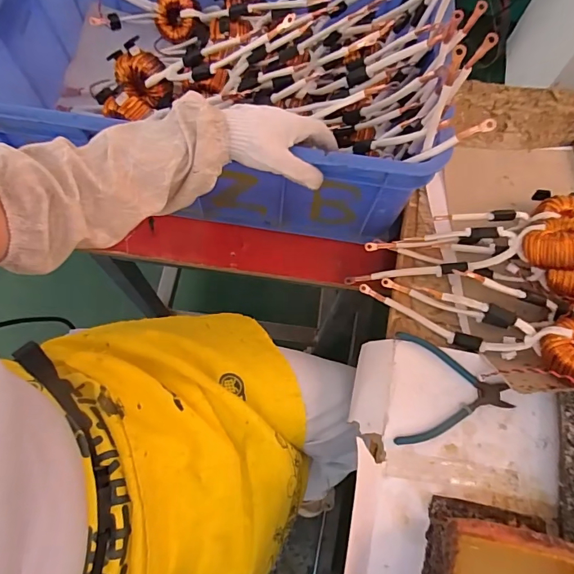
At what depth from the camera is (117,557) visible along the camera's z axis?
359 mm

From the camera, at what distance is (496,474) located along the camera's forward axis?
0.471 meters

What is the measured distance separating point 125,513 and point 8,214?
0.272m

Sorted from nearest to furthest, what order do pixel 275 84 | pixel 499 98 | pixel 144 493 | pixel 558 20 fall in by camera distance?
1. pixel 144 493
2. pixel 275 84
3. pixel 499 98
4. pixel 558 20

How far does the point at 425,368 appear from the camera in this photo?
0.506 meters

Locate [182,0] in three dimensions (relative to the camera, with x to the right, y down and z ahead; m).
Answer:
(-0.166, -0.456, 0.665)

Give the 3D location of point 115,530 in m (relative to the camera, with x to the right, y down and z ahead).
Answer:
(-0.146, 0.206, 0.360)

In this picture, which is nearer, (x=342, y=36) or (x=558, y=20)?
(x=342, y=36)

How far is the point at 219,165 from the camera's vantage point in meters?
0.424

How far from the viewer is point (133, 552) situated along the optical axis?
1.185ft

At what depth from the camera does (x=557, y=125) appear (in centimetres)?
66.0

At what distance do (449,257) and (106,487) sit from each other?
1.588ft

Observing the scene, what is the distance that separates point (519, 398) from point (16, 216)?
1.809 ft

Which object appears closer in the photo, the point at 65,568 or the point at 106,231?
the point at 65,568

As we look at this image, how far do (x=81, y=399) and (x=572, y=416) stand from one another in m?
0.534

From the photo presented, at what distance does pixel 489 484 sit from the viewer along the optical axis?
18.40 inches

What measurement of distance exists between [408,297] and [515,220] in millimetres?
176

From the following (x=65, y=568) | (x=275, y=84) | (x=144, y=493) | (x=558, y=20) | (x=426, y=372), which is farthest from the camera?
(x=558, y=20)

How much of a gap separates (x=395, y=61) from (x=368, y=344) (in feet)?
1.197

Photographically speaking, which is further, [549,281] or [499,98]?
[499,98]

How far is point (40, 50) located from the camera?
0.648 metres

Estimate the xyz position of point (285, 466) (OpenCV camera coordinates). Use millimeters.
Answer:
(-3, 203, 482)

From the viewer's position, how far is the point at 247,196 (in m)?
0.593
